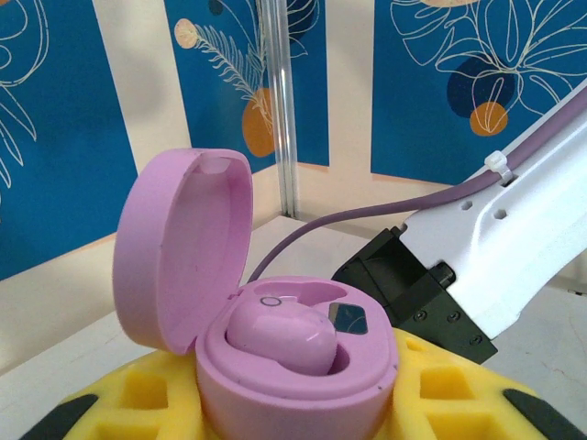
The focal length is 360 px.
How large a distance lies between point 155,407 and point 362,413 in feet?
0.134

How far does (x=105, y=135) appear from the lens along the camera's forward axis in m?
0.584

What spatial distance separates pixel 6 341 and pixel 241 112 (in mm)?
593

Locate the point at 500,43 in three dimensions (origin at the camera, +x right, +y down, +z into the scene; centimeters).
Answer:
(34.1, -29.1, 59.0)

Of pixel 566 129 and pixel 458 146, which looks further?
pixel 458 146

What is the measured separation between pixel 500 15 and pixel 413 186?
33.6 centimetres

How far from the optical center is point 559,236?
0.549 ft

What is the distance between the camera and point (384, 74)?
0.726 metres

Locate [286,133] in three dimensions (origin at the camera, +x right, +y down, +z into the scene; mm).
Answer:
(-19, -217, 909)

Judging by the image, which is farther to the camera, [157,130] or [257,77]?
[257,77]

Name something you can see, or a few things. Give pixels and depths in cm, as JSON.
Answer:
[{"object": "charging case", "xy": [293, 408], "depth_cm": 5.4}, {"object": "blue wall panels", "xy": [55, 137], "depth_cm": 52.7}]

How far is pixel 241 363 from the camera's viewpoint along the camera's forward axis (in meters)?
0.060

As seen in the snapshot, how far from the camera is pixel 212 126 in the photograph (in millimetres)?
752

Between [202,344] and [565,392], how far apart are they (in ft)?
1.736

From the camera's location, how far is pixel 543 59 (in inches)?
22.22

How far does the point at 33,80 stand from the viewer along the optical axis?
1.614ft

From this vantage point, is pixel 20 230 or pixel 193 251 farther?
pixel 20 230

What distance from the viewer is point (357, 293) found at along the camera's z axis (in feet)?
0.316
